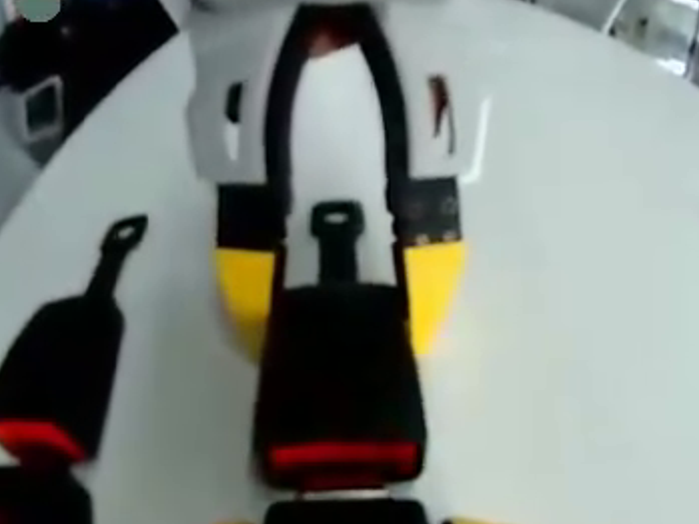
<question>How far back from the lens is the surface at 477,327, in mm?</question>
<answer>174 mm</answer>
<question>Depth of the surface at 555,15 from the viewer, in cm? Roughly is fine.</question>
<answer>113 cm</answer>
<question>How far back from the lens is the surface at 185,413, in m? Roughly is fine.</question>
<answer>0.15 m</answer>
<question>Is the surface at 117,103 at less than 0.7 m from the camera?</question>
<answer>yes</answer>
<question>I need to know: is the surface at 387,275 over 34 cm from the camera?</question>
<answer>no</answer>
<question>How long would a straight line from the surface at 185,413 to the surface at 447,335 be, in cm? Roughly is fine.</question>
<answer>11 cm</answer>
